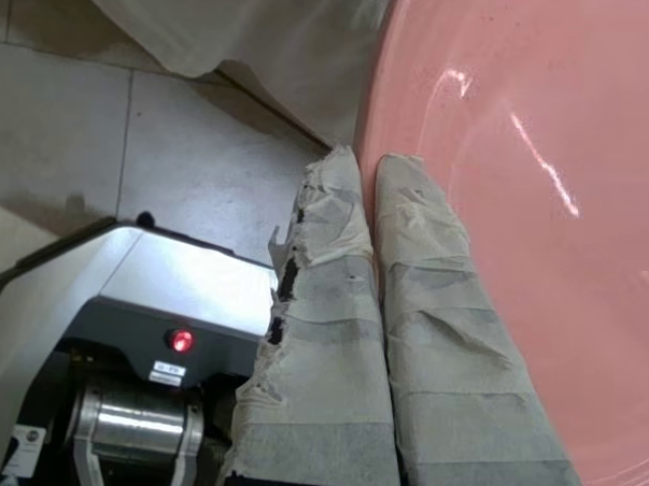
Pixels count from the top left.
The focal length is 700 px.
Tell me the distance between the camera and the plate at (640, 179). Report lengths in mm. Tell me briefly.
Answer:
Somewhere near 194 mm.
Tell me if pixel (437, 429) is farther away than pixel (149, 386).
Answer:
no
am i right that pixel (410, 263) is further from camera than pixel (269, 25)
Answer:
no
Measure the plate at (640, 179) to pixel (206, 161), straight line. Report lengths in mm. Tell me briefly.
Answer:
It's about 956 mm.
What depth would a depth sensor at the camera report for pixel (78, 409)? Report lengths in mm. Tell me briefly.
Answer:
Maybe 854 mm.
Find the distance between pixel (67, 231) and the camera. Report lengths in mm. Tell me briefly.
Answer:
Depth: 1015 mm.
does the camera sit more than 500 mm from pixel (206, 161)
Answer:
yes
